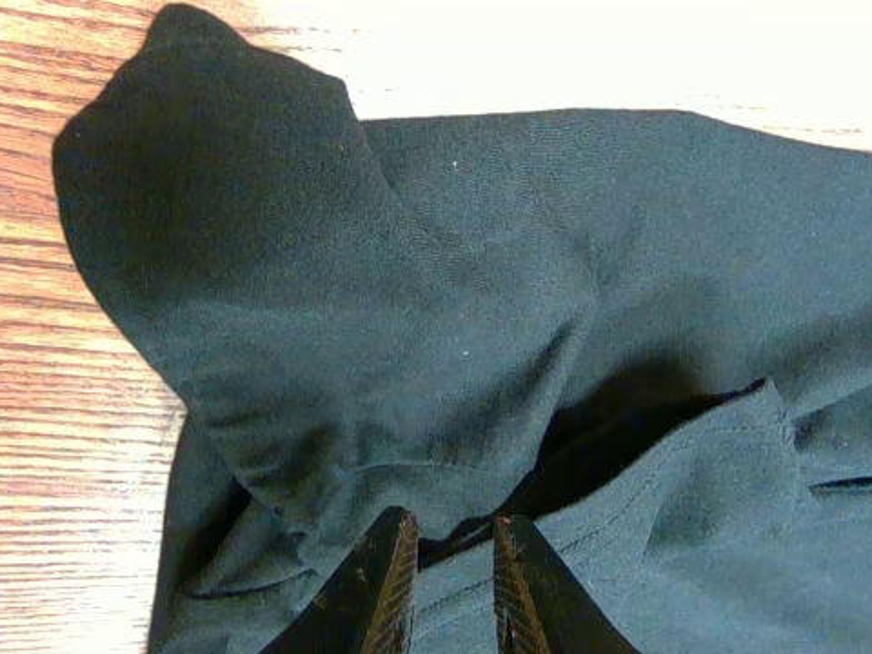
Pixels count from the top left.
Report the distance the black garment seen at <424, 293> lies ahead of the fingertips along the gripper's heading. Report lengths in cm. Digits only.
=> 7.8
